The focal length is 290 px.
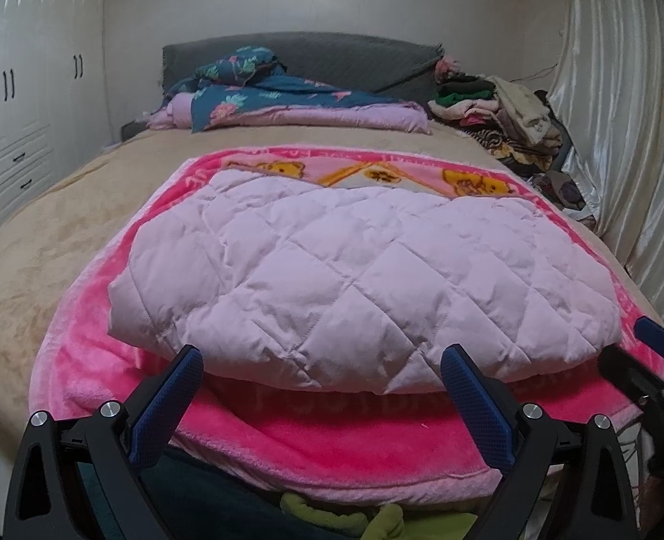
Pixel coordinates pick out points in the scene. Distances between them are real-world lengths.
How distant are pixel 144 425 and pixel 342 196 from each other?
0.31 meters

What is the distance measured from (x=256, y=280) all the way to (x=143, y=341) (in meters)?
0.11

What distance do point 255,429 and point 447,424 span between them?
6.87 inches

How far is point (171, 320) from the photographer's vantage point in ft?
0.61

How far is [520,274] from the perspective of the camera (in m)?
0.26

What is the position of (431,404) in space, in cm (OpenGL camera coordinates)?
(9.6, -12.8, -24.6)

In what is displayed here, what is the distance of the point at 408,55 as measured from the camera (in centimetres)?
173.4

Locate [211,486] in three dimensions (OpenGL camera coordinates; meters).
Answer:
(-0.093, -0.172, -0.169)

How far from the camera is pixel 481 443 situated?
2.78 inches

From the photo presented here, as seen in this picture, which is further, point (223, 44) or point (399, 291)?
point (223, 44)

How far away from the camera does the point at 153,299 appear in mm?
184

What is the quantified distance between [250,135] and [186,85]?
0.82 metres

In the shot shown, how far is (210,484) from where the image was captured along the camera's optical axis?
0.17 meters

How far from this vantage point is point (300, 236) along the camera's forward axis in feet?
0.84

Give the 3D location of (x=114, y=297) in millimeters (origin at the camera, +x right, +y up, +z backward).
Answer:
(-173, -22, -186)

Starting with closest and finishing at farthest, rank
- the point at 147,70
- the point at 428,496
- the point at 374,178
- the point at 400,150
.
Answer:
the point at 428,496
the point at 374,178
the point at 400,150
the point at 147,70

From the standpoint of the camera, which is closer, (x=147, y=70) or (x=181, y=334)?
(x=181, y=334)

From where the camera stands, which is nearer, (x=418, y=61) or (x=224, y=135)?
(x=224, y=135)

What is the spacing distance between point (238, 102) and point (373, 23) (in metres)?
1.47

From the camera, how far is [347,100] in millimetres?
1356

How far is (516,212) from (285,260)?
0.36 metres

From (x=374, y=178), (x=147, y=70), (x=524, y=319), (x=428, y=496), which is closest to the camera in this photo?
(x=428, y=496)

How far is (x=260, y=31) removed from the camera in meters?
1.68
